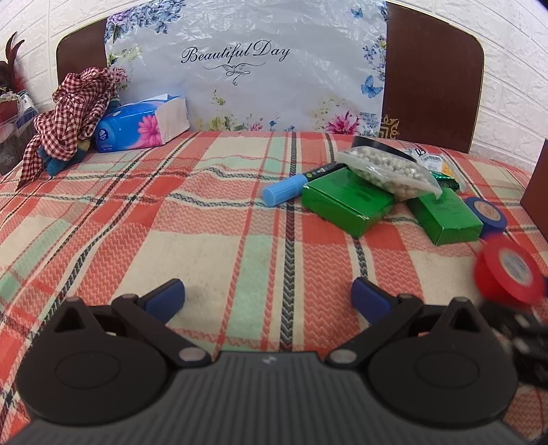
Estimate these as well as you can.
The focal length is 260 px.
Give me the range from the camera to the green boxes at (345, 202). I need it in centimetres.
Approximately 18.2 cm.

Less than 10 cm from the camera: is that where the plaid bedspread at (212, 212) is?
No.

Find the headboard. Give the pixel, then the depth in centimetres.
(431, 82), 31.2 cm

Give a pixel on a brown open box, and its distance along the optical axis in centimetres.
I can't spot any brown open box.

